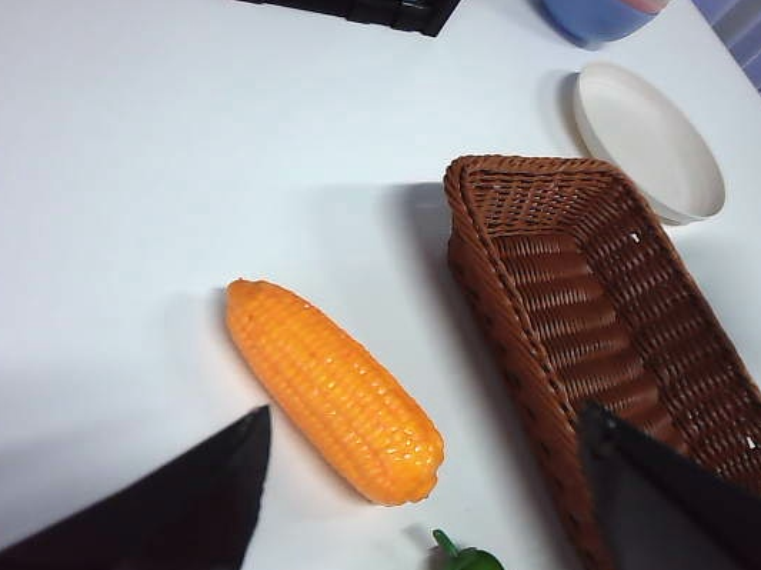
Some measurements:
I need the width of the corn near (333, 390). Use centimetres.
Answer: 5.0
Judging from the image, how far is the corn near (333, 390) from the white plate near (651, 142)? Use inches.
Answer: 21.4
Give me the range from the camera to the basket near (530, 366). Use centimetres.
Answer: 34.5
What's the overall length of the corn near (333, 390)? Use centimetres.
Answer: 14.0
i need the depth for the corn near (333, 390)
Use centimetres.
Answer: 29.6
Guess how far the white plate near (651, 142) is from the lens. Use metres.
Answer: 0.706
